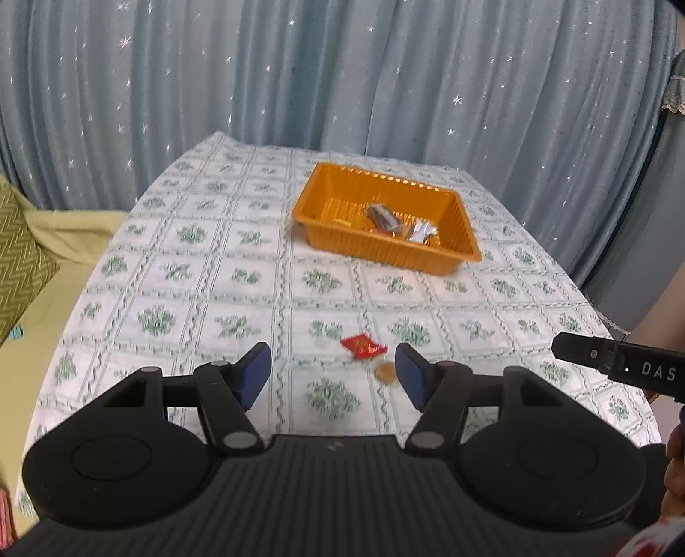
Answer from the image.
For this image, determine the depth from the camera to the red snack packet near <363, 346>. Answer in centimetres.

34.4 centimetres.

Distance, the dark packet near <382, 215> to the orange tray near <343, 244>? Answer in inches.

4.8 inches.

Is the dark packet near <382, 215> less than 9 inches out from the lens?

No.

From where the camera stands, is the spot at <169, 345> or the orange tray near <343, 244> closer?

The spot at <169, 345>.

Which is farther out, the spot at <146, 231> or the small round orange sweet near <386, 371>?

The spot at <146, 231>.

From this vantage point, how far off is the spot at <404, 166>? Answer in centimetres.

84.1 centimetres.

